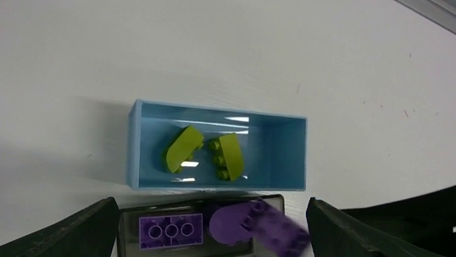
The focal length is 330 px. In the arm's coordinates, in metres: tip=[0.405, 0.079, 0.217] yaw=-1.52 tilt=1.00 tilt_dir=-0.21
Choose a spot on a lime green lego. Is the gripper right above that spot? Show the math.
Lime green lego: at (190, 140)
Spot straight below the gripper: (145, 197)
Offset right in the image: about 0.037 m
Offset up in the image: about 0.055 m
Image right, in the arm's axes = (cos(yaw), sin(yaw)) = (cos(-1.52), sin(-1.52)) = (0.051, -0.999)
Image up, in the arm's axes = (-sin(yaw), cos(yaw)) = (0.999, 0.051)
Move = offset right * image right + offset up * image up = 0.037 * (0.051, -0.999) + 0.055 * (0.999, 0.051) = (0.057, -0.034) m
Goal = tip + move = (0.405, 0.079) + (0.057, -0.034) = (0.462, 0.045) m
Length of the move = sqrt(0.057^2 + (-0.034)^2) = 0.066 m
Lined up (within 0.02 m)? 0.066 >= 0.02, so no
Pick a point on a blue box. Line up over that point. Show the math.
Blue box: at (272, 140)
Spot straight below the gripper: (145, 197)
Offset right in the image: about 0.142 m
Offset up in the image: about 0.063 m
Image right, in the arm's axes = (cos(yaw), sin(yaw)) = (cos(-1.52), sin(-1.52)) = (0.051, -0.999)
Image up, in the arm's axes = (-sin(yaw), cos(yaw)) = (0.999, 0.051)
Move = offset right * image right + offset up * image up = 0.142 * (0.051, -0.999) + 0.063 * (0.999, 0.051) = (0.070, -0.139) m
Goal = tip + move = (0.405, 0.079) + (0.070, -0.139) = (0.475, -0.060) m
Length of the move = sqrt(0.070^2 + (-0.139)^2) = 0.156 m
Lined up to begin with (within 0.02 m)? 0.156 >= 0.02, so no
